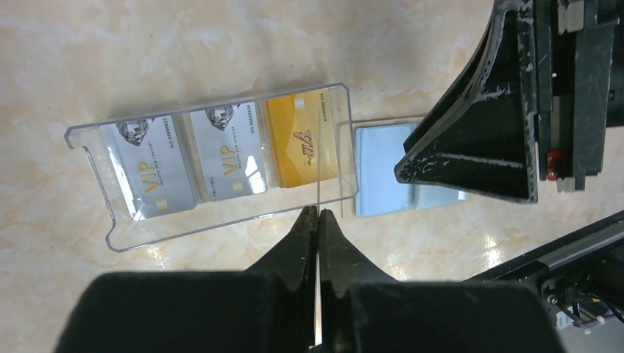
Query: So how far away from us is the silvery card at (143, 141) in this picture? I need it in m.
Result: 0.265
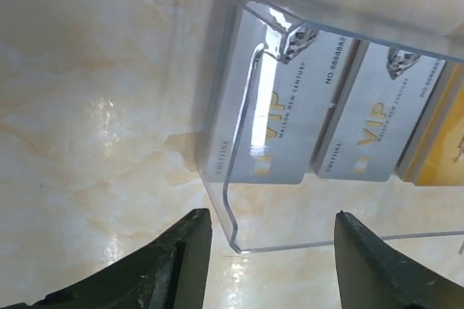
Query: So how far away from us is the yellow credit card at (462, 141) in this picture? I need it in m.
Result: 0.262
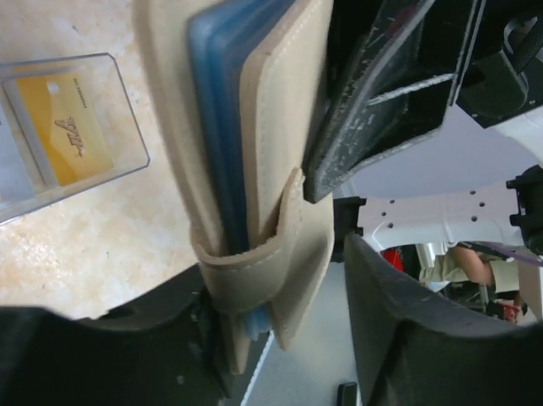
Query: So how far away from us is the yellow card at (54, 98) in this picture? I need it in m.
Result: 0.303
